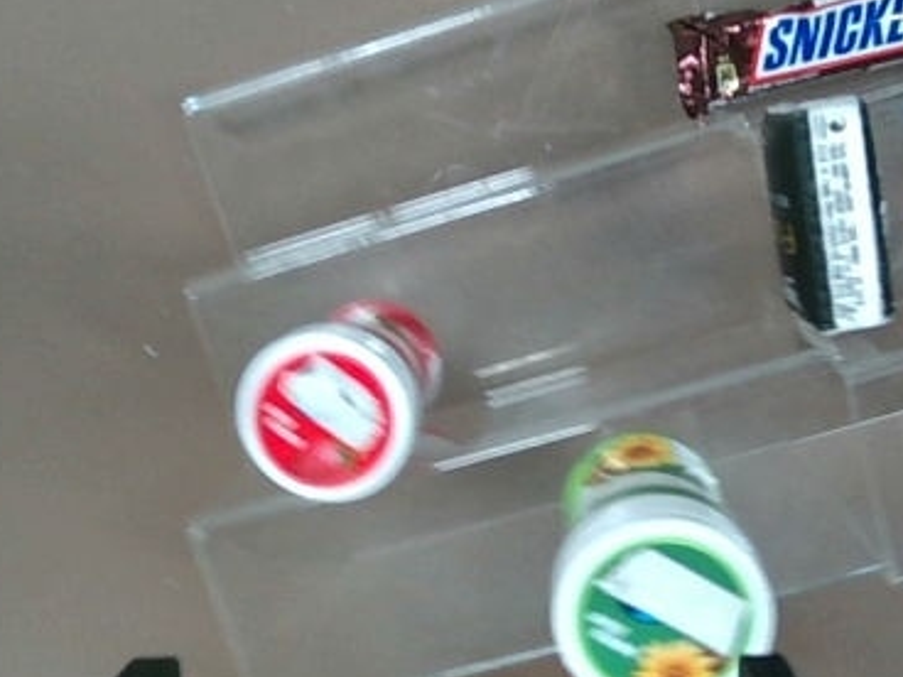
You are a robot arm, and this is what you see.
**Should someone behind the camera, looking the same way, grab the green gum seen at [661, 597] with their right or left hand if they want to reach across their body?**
left

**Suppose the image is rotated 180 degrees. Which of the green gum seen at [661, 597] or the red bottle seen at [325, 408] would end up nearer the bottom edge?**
the red bottle

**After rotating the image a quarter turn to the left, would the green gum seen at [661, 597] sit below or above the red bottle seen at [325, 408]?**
above

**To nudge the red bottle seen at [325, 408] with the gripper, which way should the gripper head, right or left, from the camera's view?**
left

